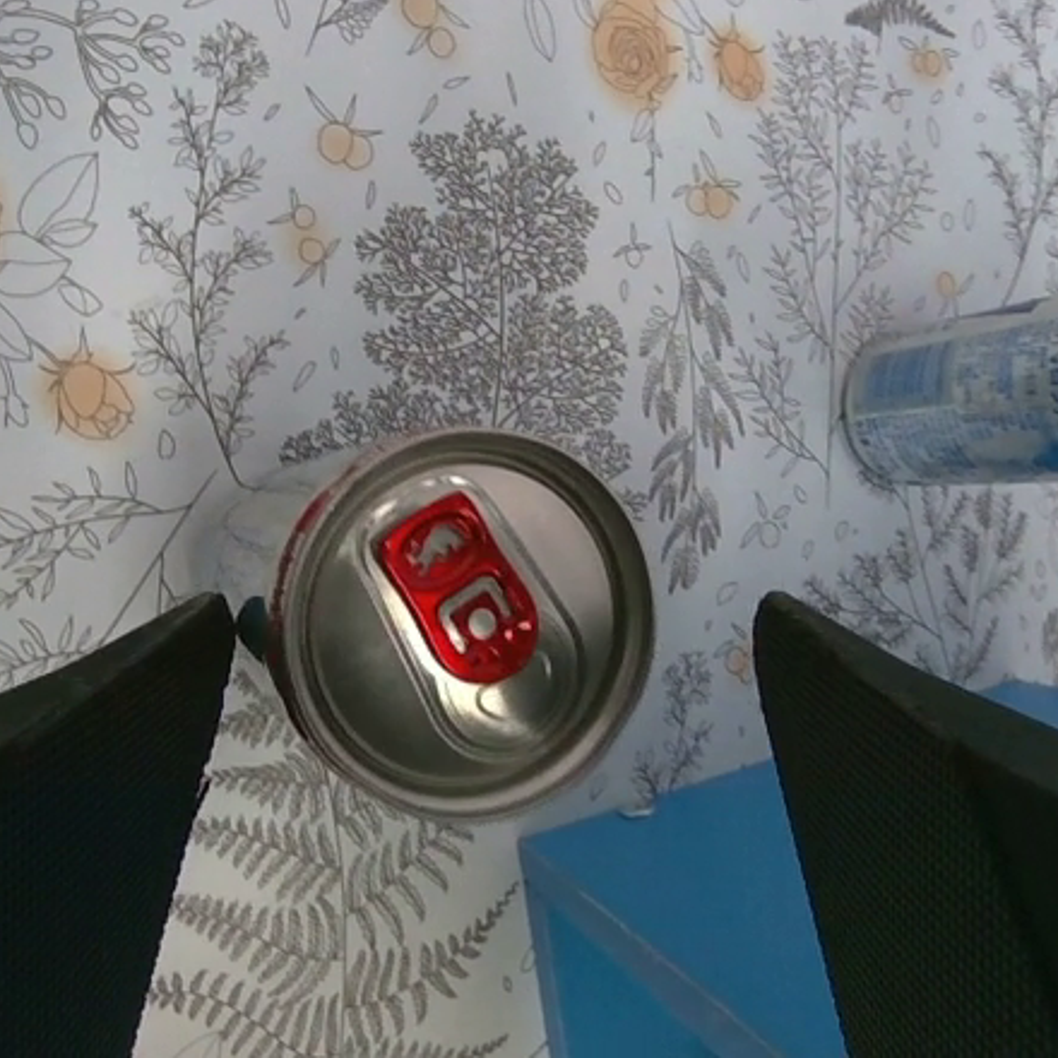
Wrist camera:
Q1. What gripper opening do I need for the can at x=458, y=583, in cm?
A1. Somewhere near 5 centimetres.

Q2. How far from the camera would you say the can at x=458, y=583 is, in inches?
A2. Its depth is about 5 inches.

